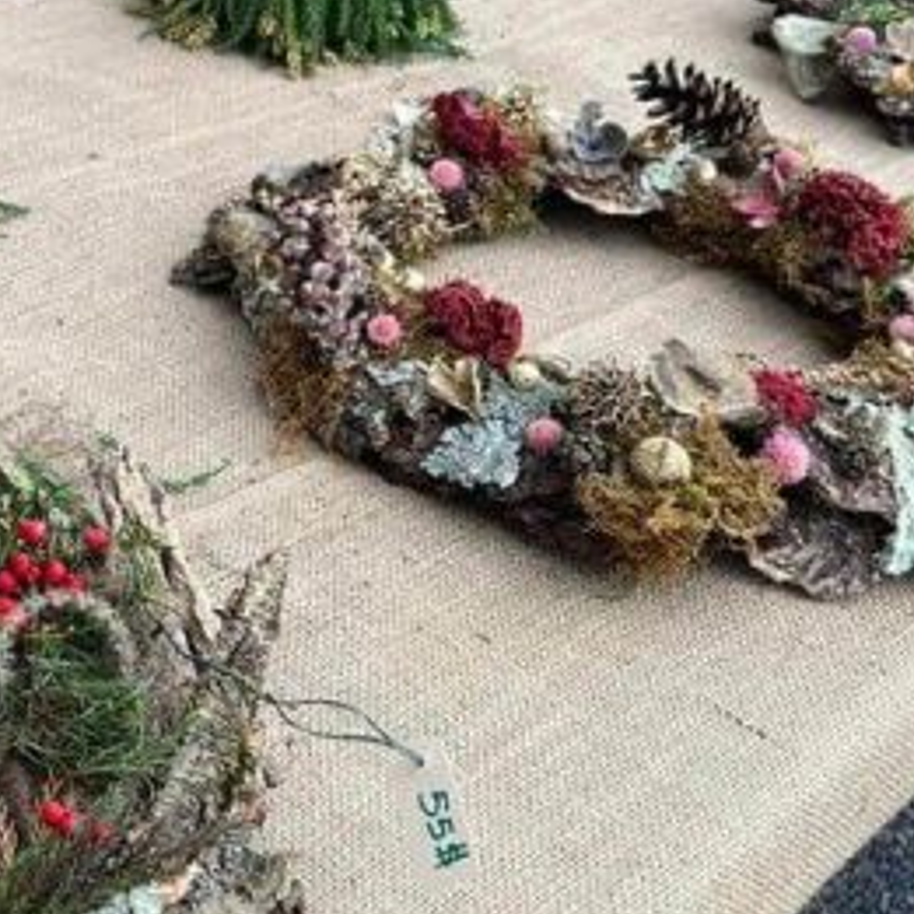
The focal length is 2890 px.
Q: From the camera's point of view, which is nearer: the pine cone at (698, 106) or the white paper tag at (439, 817)?
A: The white paper tag.
Q: Looking at this photo, would you say the spot at pixel (831, 572) is nearer to the camera than the spot at pixel (295, 57)?
A: Yes.
Q: How far does the camera sit from the spot at pixel (688, 474)?
A: 1.16 metres.
Q: Estimate depth: the spot at pixel (54, 183).
A: 1.45 metres.
Q: If you stretched a string from the pine cone at (698, 106) straight to the white paper tag at (439, 817), how long would it be?
A: 0.48 metres.
